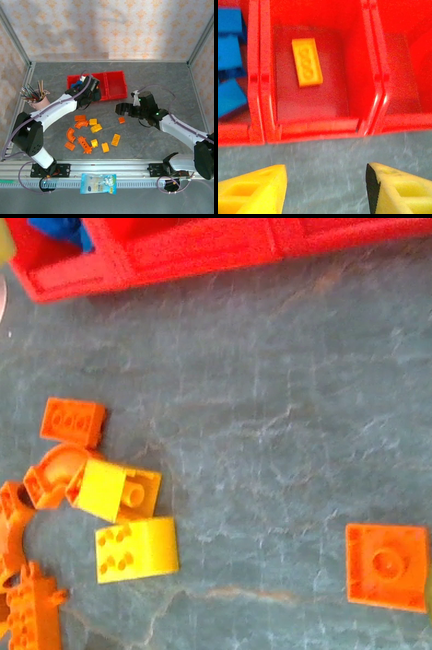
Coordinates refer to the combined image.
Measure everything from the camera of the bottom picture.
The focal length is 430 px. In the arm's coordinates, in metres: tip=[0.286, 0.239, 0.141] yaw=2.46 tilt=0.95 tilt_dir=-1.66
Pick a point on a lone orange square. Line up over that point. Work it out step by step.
Lone orange square: at (387, 564)
Where the gripper would land: (376, 559)
Error right in the picture ≈ 0.004 m
Error up in the picture ≈ -0.003 m
Picture right, in the arm's axes = (cos(yaw), sin(yaw)) = (cos(2.46), sin(2.46)) = (-0.777, 0.630)
Picture up, in the arm's axes = (-sin(yaw), cos(yaw)) = (-0.630, -0.777)
Move = error right · picture right + error up · picture up = 0.004 · (-0.777, 0.630) + (-0.003) · (-0.630, -0.777) = (-0.001, 0.005) m
Goal = tip + move = (0.286, 0.239) + (-0.001, 0.005) = (0.285, 0.244) m
Distance to move = √((-0.001)² + 0.005²) = 0.005 m
Lined up before the move (within 0.02 m)? 0.005 < 0.02, so yes
